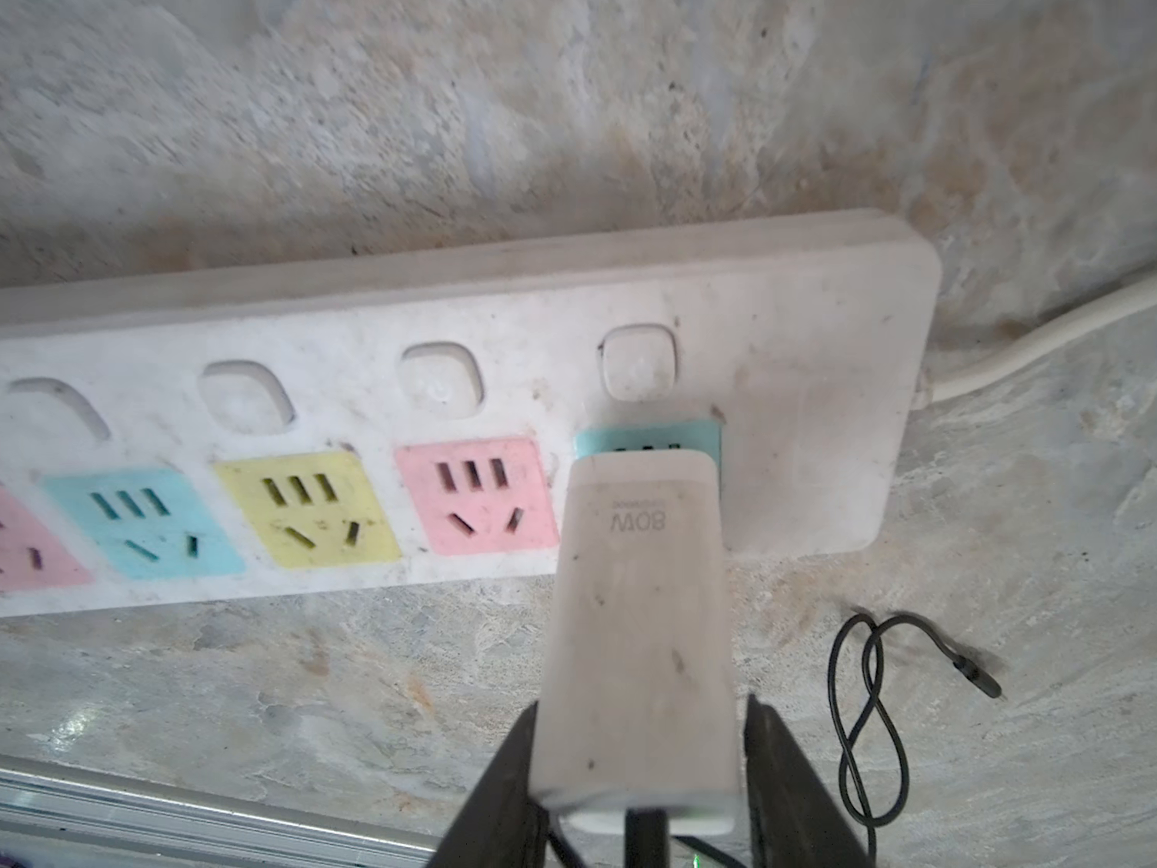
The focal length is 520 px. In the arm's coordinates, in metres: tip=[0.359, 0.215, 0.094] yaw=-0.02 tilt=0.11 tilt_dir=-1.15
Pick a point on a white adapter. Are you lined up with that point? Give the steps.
White adapter: at (641, 600)
Spot straight below the gripper: (644, 459)
Offset right in the image ≈ -0.003 m
Offset up in the image ≈ 0.027 m (as if seen from straight overhead; perspective puts the point's pixel below the landing spot)
Image right, in the arm's axes = (cos(yaw), sin(yaw)) = (cos(-0.02), sin(-0.02)) = (1.000, -0.020)
Image up, in the arm's axes = (-sin(yaw), cos(yaw)) = (0.020, 1.000)
Move = offset right * image right + offset up * image up = -0.003 * (1.000, -0.020) + 0.027 * (0.020, 1.000) = (-0.002, 0.027) m
Target = tip + move = (0.359, 0.215) + (-0.002, 0.027) = (0.357, 0.242) m
Distance to move = sqrt((-0.002)^2 + 0.027^2) = 0.027 m
Lined up (within 0.02 m)? 0.027 >= 0.02, so no
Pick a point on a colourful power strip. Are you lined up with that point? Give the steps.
Colourful power strip: at (816, 425)
Spot straight below the gripper: (644, 459)
Offset right in the image ≈ 0.039 m
Offset up in the image ≈ 0.032 m
Image right, in the arm's axes = (cos(yaw), sin(yaw)) = (cos(-0.02), sin(-0.02)) = (1.000, -0.020)
Image up, in the arm's axes = (-sin(yaw), cos(yaw)) = (0.020, 1.000)
Move = offset right * image right + offset up * image up = 0.039 * (1.000, -0.020) + 0.032 * (0.020, 1.000) = (0.040, 0.031) m
Target = tip + move = (0.359, 0.215) + (0.040, 0.031) = (0.399, 0.246) m
Distance to move = sqrt(0.040^2 + 0.031^2) = 0.051 m
Lined up (within 0.02 m)? 0.051 >= 0.02, so no
